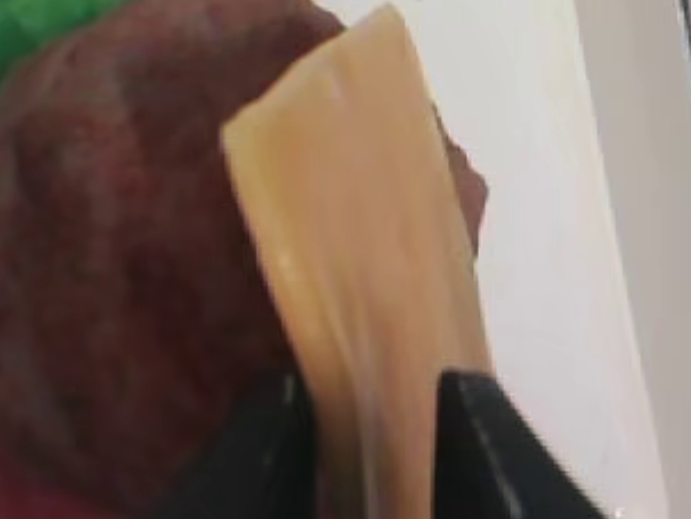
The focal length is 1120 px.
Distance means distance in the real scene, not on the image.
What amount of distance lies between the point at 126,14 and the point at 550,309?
0.137m

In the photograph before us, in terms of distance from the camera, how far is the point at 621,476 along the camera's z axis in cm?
28.1

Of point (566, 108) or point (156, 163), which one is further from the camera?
point (566, 108)

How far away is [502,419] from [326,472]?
1.9 centimetres

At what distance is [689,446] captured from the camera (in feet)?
0.925

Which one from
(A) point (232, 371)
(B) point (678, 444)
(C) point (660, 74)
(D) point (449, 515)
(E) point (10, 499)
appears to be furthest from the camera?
(B) point (678, 444)

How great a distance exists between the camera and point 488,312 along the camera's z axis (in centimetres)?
25.2

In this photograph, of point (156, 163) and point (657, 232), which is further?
point (657, 232)

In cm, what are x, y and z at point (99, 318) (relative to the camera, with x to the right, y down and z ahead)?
(-3.4, 0.8, 15.6)

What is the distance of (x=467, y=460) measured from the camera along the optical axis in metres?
0.097

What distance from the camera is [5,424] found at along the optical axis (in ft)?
0.531

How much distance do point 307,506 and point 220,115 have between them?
0.075 metres

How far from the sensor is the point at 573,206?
261mm

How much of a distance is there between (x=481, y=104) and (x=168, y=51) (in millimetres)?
99

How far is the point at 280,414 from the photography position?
0.345ft

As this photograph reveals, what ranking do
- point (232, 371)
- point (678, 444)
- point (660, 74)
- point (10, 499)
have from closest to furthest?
1. point (232, 371)
2. point (10, 499)
3. point (660, 74)
4. point (678, 444)

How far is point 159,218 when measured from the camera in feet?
0.519

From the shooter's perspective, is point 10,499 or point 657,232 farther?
point 657,232

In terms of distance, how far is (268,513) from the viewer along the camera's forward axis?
3.53 inches

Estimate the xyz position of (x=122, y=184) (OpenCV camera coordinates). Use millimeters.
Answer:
(-32, -11, 160)

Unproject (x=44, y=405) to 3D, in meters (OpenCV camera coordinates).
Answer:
(-0.042, 0.020, 0.159)

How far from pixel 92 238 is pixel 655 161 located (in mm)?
148

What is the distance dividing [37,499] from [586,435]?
0.470 feet
